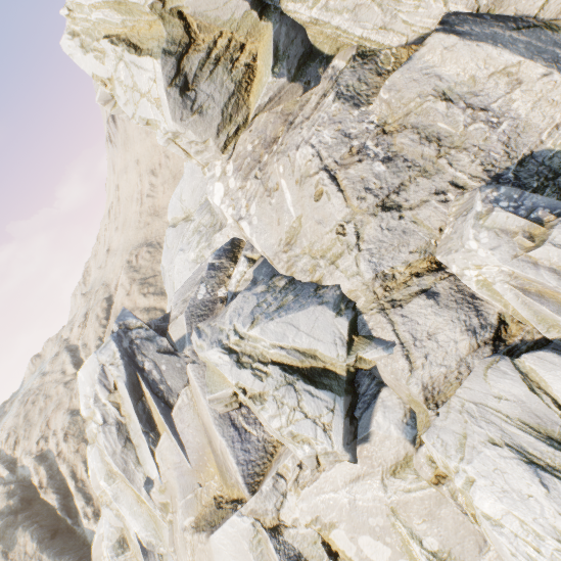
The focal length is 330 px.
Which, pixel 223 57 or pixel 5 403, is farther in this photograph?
pixel 5 403

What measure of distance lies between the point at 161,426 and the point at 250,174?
35.1 ft

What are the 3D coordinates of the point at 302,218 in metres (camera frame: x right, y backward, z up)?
(0.75, -11.04, 2.13)

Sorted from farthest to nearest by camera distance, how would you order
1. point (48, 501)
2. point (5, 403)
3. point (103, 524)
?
point (5, 403)
point (48, 501)
point (103, 524)

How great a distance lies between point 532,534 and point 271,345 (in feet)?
22.6

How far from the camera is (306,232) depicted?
36.0 ft

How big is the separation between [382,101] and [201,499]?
1478 cm

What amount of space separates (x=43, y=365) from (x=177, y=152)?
41.8 m

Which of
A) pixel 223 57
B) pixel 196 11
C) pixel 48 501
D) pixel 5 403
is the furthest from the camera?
pixel 5 403

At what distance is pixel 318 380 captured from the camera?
982 cm

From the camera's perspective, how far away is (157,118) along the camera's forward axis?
41.3 feet

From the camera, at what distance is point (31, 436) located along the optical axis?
89.9 feet

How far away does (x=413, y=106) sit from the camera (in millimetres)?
9522

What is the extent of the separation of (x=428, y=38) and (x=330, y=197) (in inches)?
202

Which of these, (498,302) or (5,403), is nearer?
(498,302)

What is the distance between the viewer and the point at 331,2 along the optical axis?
9.92 meters

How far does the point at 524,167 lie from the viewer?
849 cm

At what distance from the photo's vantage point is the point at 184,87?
1183 centimetres

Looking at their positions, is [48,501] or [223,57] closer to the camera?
[223,57]

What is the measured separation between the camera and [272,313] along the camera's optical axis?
1042 centimetres

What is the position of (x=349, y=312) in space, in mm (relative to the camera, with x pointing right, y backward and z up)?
(2022, -9683, -909)

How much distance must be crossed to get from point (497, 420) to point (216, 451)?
28.8 feet

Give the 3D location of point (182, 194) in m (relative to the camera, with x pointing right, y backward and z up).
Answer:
(-6.76, -22.05, 5.93)
